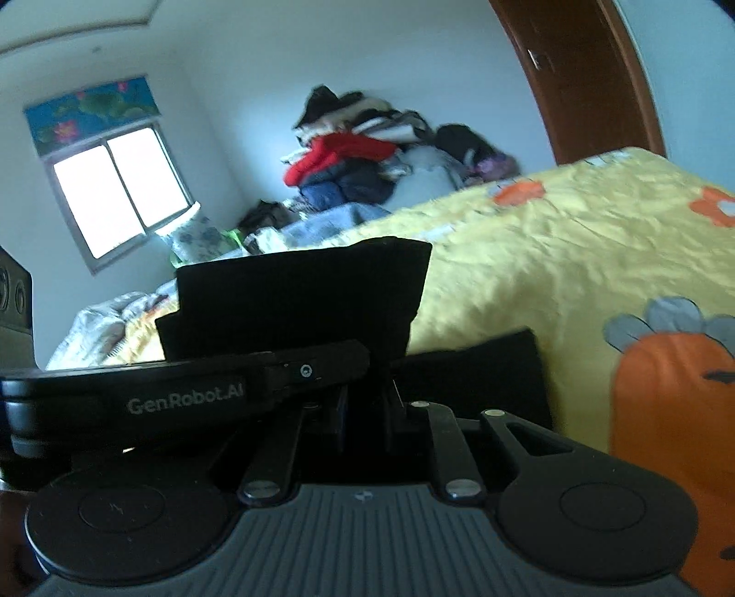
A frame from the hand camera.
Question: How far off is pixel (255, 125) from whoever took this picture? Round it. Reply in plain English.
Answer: The range from the camera to pixel (255, 125) is 2.7 metres.

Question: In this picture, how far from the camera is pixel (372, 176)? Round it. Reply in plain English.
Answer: From the lens, pixel (372, 176) is about 1.9 metres away.

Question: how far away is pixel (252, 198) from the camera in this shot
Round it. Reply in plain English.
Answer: The estimated depth of pixel (252, 198) from the camera is 3.1 metres.

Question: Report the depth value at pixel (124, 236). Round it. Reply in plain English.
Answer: Pixel (124, 236) sits 2.1 metres from the camera.

